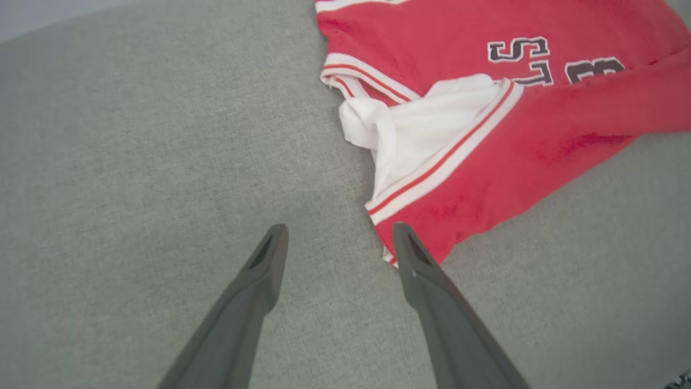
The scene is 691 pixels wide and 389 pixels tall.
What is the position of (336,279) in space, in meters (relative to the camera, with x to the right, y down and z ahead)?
(-0.007, 0.067, 0.185)

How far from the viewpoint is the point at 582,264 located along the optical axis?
8.32 inches

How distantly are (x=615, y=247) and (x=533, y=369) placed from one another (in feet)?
0.420

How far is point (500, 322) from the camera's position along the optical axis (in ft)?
0.638

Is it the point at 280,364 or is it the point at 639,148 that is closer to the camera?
the point at 280,364

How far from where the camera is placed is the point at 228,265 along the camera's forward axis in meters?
0.182

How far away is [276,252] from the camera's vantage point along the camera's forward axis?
0.087 metres

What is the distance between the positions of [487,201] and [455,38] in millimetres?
155

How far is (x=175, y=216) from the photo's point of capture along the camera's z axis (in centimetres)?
18.7

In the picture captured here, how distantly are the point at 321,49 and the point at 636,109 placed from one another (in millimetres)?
299

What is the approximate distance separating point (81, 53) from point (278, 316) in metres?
0.282

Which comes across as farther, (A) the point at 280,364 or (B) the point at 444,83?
(B) the point at 444,83

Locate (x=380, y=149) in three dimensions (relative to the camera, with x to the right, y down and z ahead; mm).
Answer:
(25, -25, 188)

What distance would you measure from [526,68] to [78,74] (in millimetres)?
395

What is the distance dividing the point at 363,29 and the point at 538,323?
0.279 m

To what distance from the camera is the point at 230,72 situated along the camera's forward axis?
0.219 meters

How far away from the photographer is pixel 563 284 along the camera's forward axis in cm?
20.7

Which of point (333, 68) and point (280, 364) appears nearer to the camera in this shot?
point (280, 364)

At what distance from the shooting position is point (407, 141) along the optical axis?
0.194 m

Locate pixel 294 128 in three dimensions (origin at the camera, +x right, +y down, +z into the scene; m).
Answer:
(-0.040, -0.044, 0.208)

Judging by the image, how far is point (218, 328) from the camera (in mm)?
61
